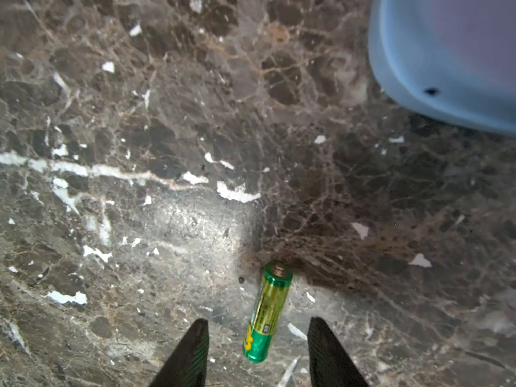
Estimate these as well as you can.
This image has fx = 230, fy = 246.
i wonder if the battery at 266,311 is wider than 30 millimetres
no
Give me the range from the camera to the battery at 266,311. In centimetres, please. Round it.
around 11 centimetres
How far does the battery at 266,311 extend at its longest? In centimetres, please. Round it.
around 5 centimetres
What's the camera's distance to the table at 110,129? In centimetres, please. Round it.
around 11 centimetres
